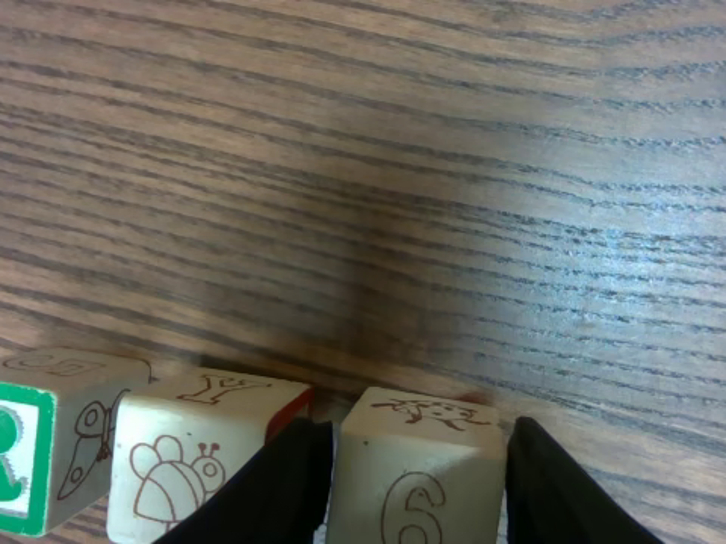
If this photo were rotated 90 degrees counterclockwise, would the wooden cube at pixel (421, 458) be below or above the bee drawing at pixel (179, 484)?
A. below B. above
B.
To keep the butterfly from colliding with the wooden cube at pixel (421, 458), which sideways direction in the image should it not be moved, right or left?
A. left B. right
B.
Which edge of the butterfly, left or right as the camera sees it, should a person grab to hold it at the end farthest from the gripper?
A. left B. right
A.
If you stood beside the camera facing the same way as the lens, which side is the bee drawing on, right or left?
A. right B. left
B.
